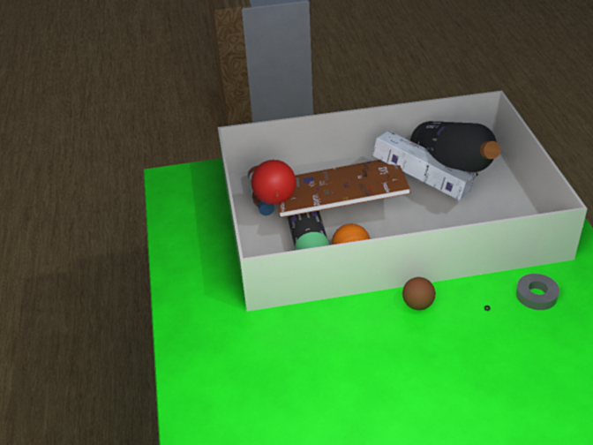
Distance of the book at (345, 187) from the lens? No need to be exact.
1.5 m
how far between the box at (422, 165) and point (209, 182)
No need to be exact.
0.4 m
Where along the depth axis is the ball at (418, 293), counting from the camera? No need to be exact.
1.3 m
